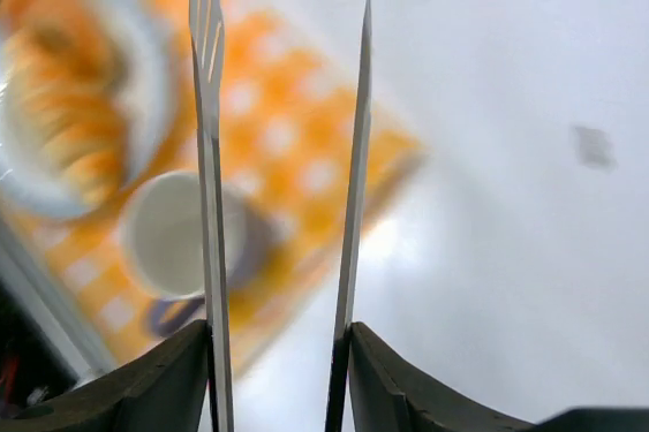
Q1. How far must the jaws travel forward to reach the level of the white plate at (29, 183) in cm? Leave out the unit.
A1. 23.3

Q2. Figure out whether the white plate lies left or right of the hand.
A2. left

